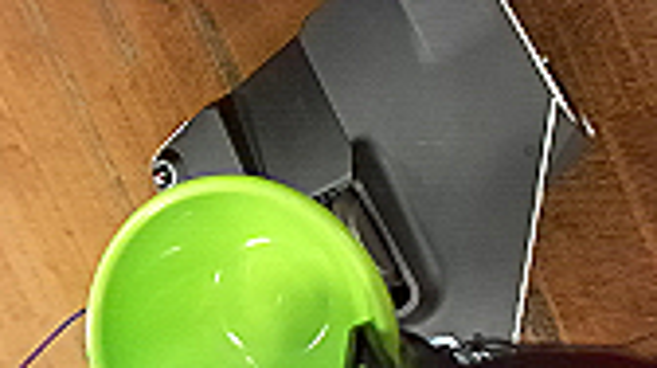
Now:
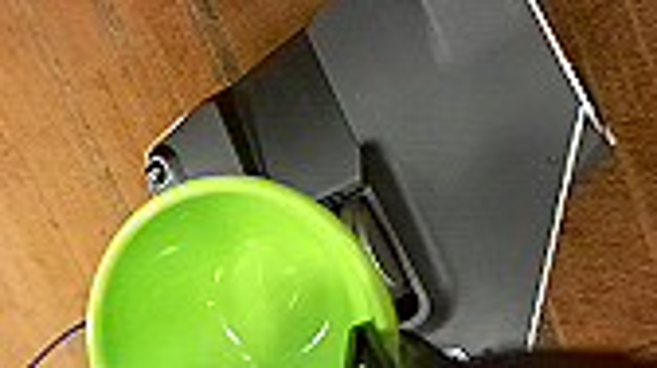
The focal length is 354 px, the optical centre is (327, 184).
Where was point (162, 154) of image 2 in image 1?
[168, 158]
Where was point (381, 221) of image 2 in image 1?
[373, 216]
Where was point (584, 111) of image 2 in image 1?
[557, 103]
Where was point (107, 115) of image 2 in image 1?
[118, 126]
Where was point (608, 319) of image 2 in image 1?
[608, 311]
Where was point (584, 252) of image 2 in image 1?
[580, 244]
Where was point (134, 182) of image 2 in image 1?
[144, 189]
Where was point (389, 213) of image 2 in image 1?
[380, 209]
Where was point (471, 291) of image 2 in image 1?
[459, 280]
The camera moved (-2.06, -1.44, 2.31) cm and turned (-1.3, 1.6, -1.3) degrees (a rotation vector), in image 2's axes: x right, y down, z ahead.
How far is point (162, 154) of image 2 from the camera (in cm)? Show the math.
Match in image 1: (168, 158)
Lens distortion: small
Corrected for the turn = (168, 158) rotated by (1.3, -1.6, 1.3) degrees = (156, 146)
Disparity in y = 146 − 154 = -8 px, too small to triangulate
Depth ≈ 61.6 cm
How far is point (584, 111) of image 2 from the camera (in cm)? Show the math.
Match in image 1: (557, 103)
Lens distortion: small
Corrected for the turn = (557, 103) rotated by (1.3, -1.6, 1.3) degrees = (546, 101)
Disparity in x = 546 − 584 = -38 px
Pixels from centre = 546 − 327 = 219 px
Depth = (focal length × move right − pixels from centre × move ahead) ÷ disparity = (354 × (-2.06) − 219 × 2.31) ÷ (-38) = (-729.24 − 505.89) ÷ (-38) = -1235.13 ÷ (-38) = 32.5 cm
